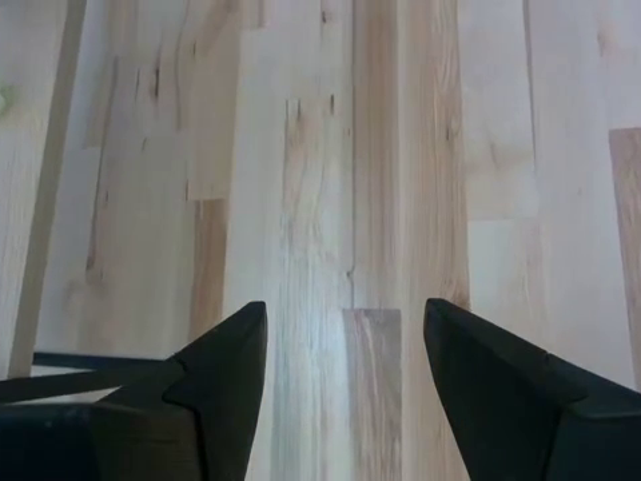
How far into the scene is the spot at <341, 349>, counting from the camera, in metres? Number only.

0.296

Please report how much more distance separates the camera from the spot at <122, 362> than from the spot at <621, 195>. Use metres. Number only.

0.063

Looking at this photo, what's the depth of the spot at <449, 170>, in metres? Number only.

0.302

Based on this photo, what's the distance between the spot at <385, 139> and the spot at <122, 362>, in metres? Number only.

0.267

Calculate the distance from the spot at <341, 349> to the spot at <514, 207>. Use metres. Number only.

0.148

how far away is the spot at <514, 207> from the camera in this shot
Use metres. Number only.

0.287

what's the real distance the spot at <449, 170> to the spot at <277, 404>
Use metres. Number only.

0.201

